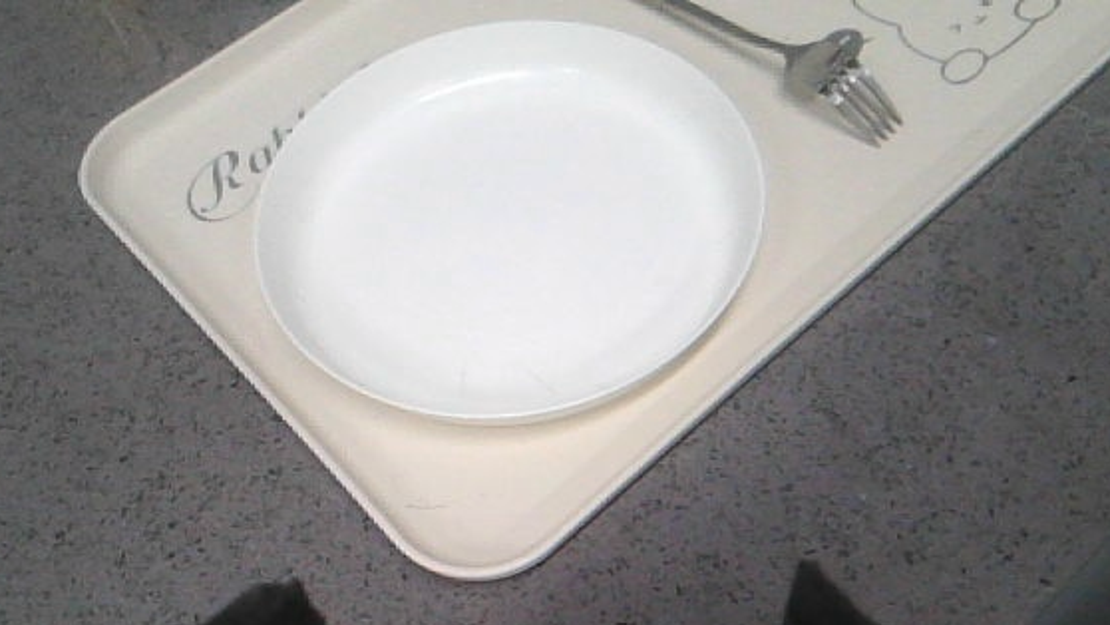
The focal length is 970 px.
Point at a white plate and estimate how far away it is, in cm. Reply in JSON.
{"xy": [510, 219], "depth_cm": 36.9}
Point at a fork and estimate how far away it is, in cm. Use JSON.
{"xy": [822, 68], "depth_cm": 37.7}
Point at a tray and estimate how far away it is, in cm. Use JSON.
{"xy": [478, 502], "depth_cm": 31.6}
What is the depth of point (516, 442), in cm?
32.5
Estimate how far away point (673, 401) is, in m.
0.326
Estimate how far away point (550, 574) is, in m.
0.302
